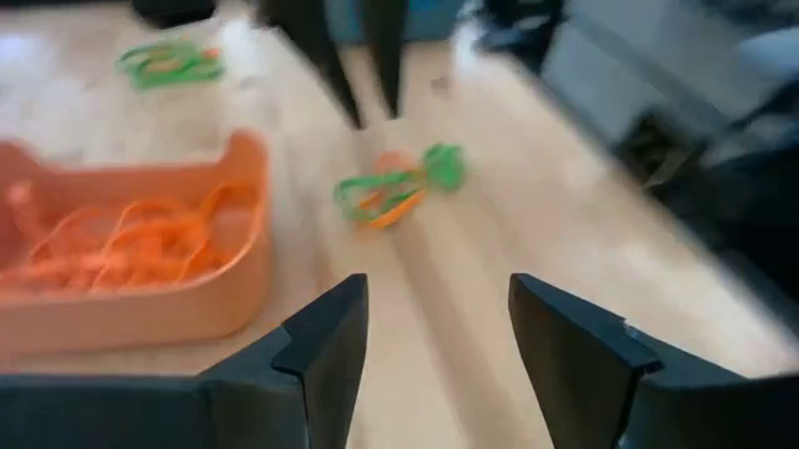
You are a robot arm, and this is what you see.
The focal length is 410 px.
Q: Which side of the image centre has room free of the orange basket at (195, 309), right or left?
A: Right
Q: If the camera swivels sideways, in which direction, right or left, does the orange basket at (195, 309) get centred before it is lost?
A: Left
